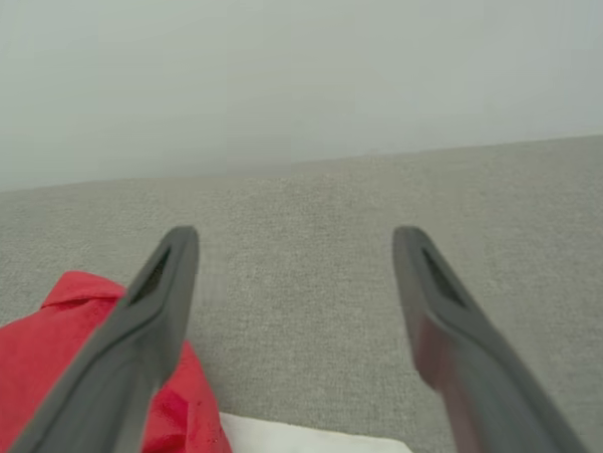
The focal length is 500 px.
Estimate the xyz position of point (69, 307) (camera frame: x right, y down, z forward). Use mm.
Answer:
(-142, 50, 297)

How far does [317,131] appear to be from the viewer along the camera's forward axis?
2.121 ft

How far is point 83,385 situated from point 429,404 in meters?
0.21

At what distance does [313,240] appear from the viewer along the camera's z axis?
36.3cm

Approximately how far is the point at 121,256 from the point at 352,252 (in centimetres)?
17.9

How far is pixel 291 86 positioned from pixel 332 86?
52 millimetres

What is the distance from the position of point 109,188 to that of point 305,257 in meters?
0.26

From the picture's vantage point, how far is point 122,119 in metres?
0.66

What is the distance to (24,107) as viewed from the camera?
2.154 feet

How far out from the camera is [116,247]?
391 millimetres

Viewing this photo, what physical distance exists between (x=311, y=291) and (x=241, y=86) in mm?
382

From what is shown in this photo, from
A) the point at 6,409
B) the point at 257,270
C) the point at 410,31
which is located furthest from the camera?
the point at 410,31

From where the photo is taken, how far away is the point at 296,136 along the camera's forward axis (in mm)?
652

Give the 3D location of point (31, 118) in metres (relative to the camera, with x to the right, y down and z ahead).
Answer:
(-0.375, -0.152, 0.663)

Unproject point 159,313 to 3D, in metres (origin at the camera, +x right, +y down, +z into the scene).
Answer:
(-0.024, 0.015, 0.084)

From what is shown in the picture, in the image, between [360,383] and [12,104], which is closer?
[360,383]

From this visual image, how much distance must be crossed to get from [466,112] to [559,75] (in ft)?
0.37

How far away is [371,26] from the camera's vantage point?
0.57 m

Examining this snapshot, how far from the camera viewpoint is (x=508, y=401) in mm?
73

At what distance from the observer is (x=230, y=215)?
0.41m

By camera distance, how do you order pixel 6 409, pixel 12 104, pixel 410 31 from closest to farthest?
pixel 6 409 → pixel 410 31 → pixel 12 104

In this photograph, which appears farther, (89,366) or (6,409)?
(6,409)
